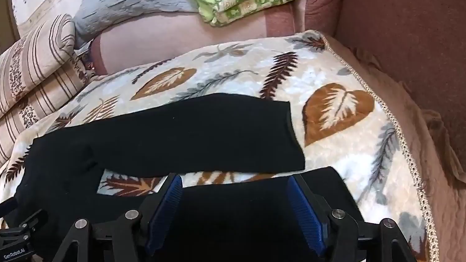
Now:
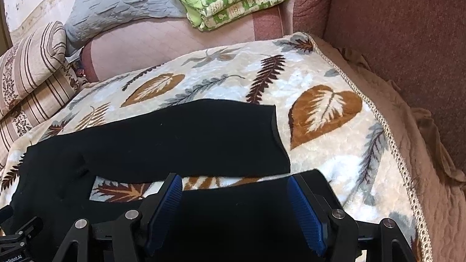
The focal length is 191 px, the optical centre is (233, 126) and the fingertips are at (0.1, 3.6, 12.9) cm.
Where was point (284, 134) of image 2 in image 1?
[298, 131]
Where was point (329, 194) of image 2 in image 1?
[343, 192]
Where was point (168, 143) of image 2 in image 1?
[181, 136]
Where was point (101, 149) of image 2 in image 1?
[111, 141]
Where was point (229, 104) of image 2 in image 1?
[242, 99]
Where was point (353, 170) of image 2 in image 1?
[365, 169]
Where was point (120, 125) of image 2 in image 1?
[129, 118]
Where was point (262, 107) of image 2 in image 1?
[277, 103]
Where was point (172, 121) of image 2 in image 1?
[184, 116]
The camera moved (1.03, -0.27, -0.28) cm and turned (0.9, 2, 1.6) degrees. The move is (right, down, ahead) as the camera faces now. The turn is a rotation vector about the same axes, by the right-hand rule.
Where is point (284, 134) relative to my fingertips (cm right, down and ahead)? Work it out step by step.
In image 1: (298, 131)
Lens distortion: small
Corrected for the turn = (298, 131) rotated by (-0.9, -2, -1.6) degrees = (291, 132)
Disparity in x = 291 − 284 = 7 px, too small to triangulate
Estimated depth ≈ 25.6 cm
Right of the camera ≈ 7.0 cm
Down from the camera ≈ 1.1 cm
From the fingertips = (right, down, depth) − fingertips = (7.0, 1.1, 25.6) − (0.1, 3.6, 12.9) = (6.9, -2.5, 12.7) cm
Would closing now pinch that exact spot? no
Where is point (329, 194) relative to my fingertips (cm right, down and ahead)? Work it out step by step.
In image 1: (343, 192)
Lens distortion: too large to triangulate
Estimated depth ≈ 15.5 cm
Right of the camera ≈ 9.0 cm
Down from the camera ≈ 6.4 cm
From the fingertips = (right, down, depth) − fingertips = (9.0, 6.4, 15.5) − (0.1, 3.6, 12.9) = (8.9, 2.8, 2.6) cm
Would closing now pinch that exact spot? no
